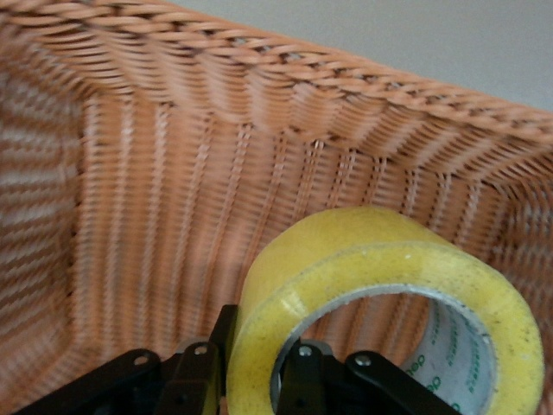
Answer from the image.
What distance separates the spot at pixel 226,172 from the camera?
Roughly 0.209 m.
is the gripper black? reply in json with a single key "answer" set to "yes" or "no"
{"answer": "yes"}
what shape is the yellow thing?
a round ring
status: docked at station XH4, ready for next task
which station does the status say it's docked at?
it's docked at station XH4.
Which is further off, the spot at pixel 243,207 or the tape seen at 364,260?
Farther: the spot at pixel 243,207
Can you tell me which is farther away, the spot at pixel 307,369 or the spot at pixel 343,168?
The spot at pixel 343,168 is the farther one.
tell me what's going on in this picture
a black gripper is holding a roll of yellow tape by its side, with one jaw inside the ring. behind it is a brown wicker basket, and a plain grey surface shows past the rim at the top.
